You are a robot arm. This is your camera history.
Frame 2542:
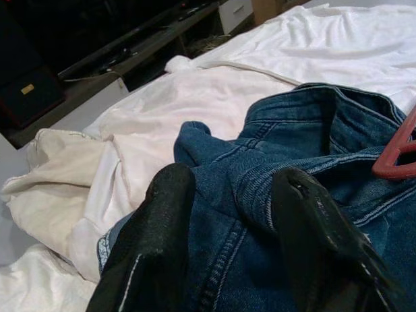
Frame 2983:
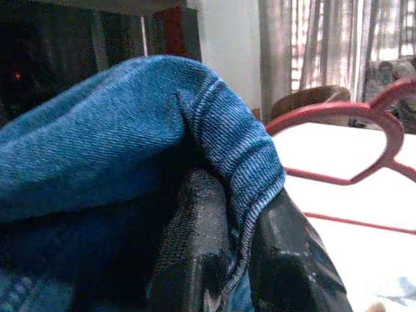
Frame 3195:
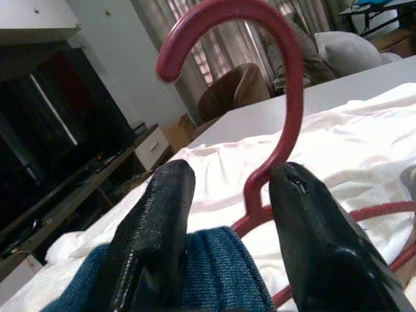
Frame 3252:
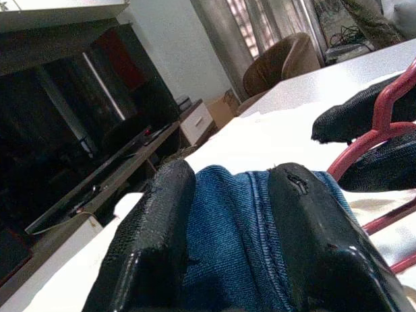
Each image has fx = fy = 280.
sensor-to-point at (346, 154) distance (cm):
13.9
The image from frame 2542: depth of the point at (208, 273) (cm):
13.6
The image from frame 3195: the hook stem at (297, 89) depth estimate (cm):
11.3
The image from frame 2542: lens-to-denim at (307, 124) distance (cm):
27.4
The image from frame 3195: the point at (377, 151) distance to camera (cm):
37.1
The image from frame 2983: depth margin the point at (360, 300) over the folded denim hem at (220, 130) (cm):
15.5
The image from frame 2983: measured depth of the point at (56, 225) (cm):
9.8
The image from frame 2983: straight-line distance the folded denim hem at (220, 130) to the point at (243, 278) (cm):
4.4
